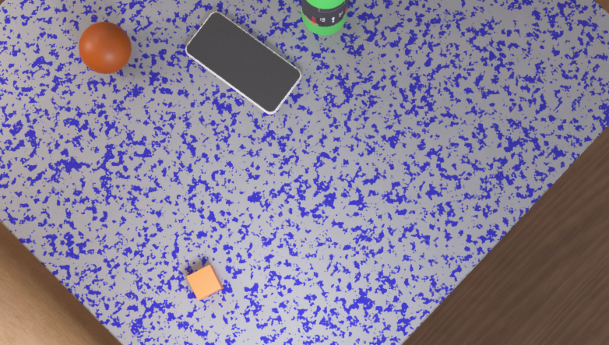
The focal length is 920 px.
How far from the camera would you say the block near x=205, y=282 is? Tell me briefly. Around 1.150 m.
What distance is pixel x=149, y=69 from the camera at? Tell me briefly. Roughly 1.219 m from the viewpoint.
I'd like to know the distance between the ball near x=104, y=47 and the phone near x=243, y=62. Tell me briefly. Around 0.179 m, point to point.
Measure how far the block near x=205, y=282 and pixel x=231, y=49 are from each other. Tell me briefly. I get 0.306 m.
Depth of the ball near x=104, y=47 from the viewer? Tell me briefly. Depth: 1.156 m.
Find the distance between the phone near x=243, y=62 and the camera. Tell me briefly. It's roughly 1.211 m from the lens.
